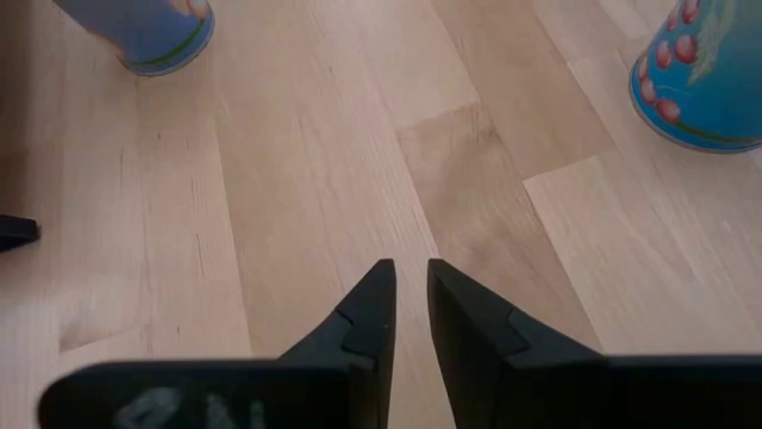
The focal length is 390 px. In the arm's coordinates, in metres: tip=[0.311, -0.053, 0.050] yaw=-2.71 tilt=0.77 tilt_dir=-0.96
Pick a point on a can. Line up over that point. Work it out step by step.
Can: pixel (697, 70)
Where the gripper would land: (430, 311)
Error right in the picture: about 0.109 m
Error up in the picture: about 0.083 m
Picture right, in the arm's axes = (cos(yaw), sin(yaw)) = (cos(-2.71), sin(-2.71)) = (-0.908, -0.418)
Picture up, in the arm's axes = (-sin(yaw), cos(yaw)) = (0.418, -0.908)
Move = error right * picture right + error up * picture up = 0.109 * (-0.908, -0.418) + 0.083 * (0.418, -0.908) = (-0.064, -0.121) m
New position = tip + move = (0.311, -0.053) + (-0.064, -0.121) = (0.247, -0.174) m
Length of the move = sqrt((-0.064)^2 + (-0.121)^2) = 0.137 m
Lined up before the move (within 0.02 m)? 0.137 >= 0.02, so no
